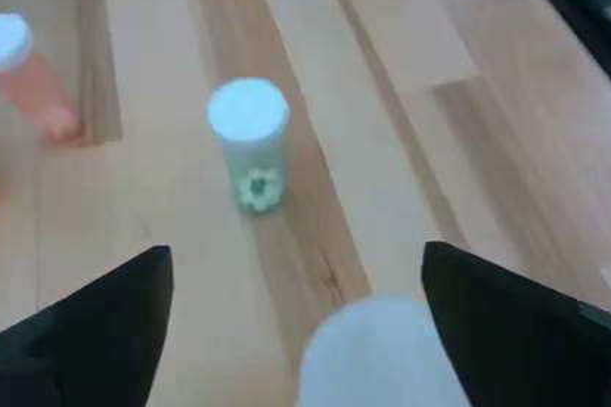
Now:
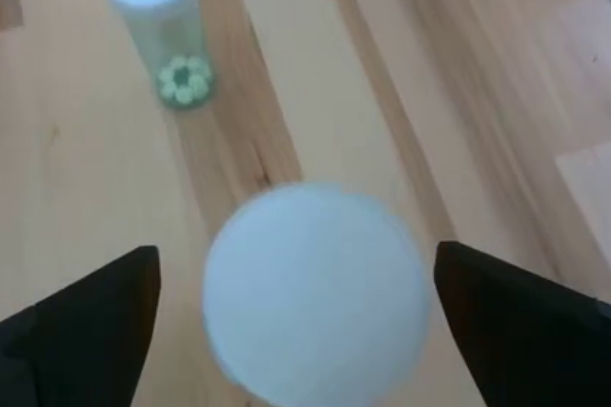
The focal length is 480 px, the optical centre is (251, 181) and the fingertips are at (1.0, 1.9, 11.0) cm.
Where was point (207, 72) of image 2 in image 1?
[279, 183]
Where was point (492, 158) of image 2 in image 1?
[540, 268]
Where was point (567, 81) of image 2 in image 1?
[606, 196]
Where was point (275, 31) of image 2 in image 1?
[338, 148]
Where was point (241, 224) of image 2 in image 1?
[326, 335]
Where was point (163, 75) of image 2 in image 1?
[242, 185]
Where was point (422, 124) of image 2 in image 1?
[474, 234]
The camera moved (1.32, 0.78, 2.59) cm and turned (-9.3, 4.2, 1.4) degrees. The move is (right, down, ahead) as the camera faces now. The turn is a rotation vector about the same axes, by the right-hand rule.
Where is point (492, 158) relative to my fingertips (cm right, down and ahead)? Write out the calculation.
In image 1: (540, 268)
Lens distortion: small
Corrected for the turn = (540, 268) rotated by (9.3, -4.2, -1.4) degrees = (491, 181)
Parallax in y = 181 - 158 = 23 px
Pixels from centre = 181 - 181 = 0 px
Depth = (focal length × move down - pixels from centre × move ahead) / parallax = (480 × 0.78 - 0 × 2.59) / 23 = (374.4 - 0) / 23 = 374.4 / 23 = 16.3 cm
Right of the camera = (x - centre x) × depth / focal length = (492 - 251) × 16.3 / 480 = 8.2 cm
Down from the camera = (y - centre y) × depth / focal length = (158 - 181) × 16.3 / 480 = -0.8 cm
Offset = (right, down, depth) - fingertips = (8.2, -0.8, 16.3) - (1.0, 1.9, 11.0) = (7.2, -2.7, 5.3) cm
Would closing now pinch that exact spot? no
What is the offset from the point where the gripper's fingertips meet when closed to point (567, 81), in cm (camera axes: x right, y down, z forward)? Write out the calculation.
In image 1: (606, 196)
Lens distortion: small
Corrected for the turn = (606, 196) rotated by (9.3, -4.2, -1.4) degrees = (557, 111)
Parallax in y = 111 - 81 = 30 px
Pixels from centre = 111 - 181 = -70 px
Depth = (focal length × move down - pixels from centre × move ahead) / parallax = (480 × 0.78 - (-70) × 2.59) / 30 = (374.4 - (-181.3)) / 30 = 555.7 / 30 = 18.5 cm
Right of the camera ≈ 12.4 cm
Down from the camera ≈ -3.9 cm
Offset = (right, down, depth) - fingertips = (12.4, -3.9, 18.5) - (1.0, 1.9, 11.0) = (11.4, -5.8, 7.5) cm
Would closing now pinch that exact spot? no
